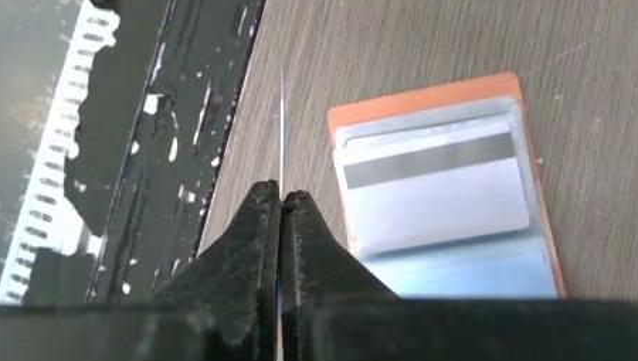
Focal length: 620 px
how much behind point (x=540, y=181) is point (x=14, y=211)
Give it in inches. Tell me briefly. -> Around 3.0 inches, I think.
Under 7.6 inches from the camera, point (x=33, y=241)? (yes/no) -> no
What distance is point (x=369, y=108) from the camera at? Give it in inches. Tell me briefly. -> Depth: 13.3 inches.
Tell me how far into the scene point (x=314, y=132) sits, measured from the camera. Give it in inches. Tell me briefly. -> 13.9 inches, roughly.
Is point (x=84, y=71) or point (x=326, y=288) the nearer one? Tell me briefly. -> The nearer one is point (x=326, y=288).
